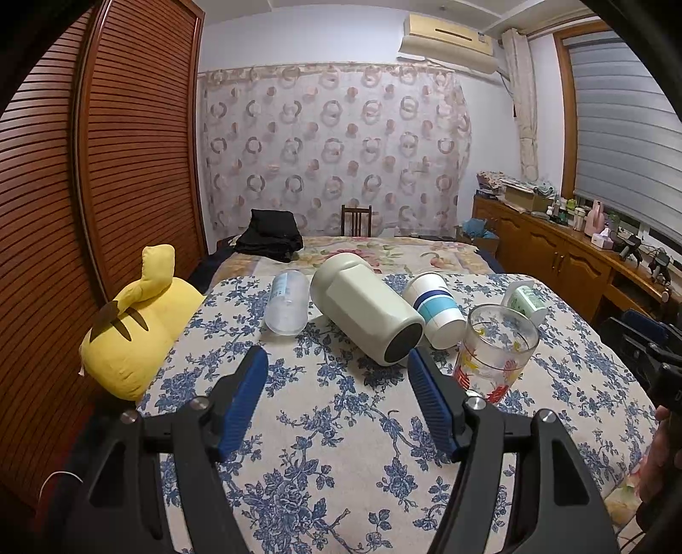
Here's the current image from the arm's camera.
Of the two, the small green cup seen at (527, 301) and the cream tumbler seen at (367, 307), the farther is the small green cup.
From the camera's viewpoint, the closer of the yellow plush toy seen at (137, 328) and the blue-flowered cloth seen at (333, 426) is the blue-flowered cloth.
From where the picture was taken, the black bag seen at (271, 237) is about 1.245 m away.
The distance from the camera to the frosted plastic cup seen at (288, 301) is 0.312 m.
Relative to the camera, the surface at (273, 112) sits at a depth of 1.711 m.
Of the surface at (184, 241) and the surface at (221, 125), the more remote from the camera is the surface at (221, 125).
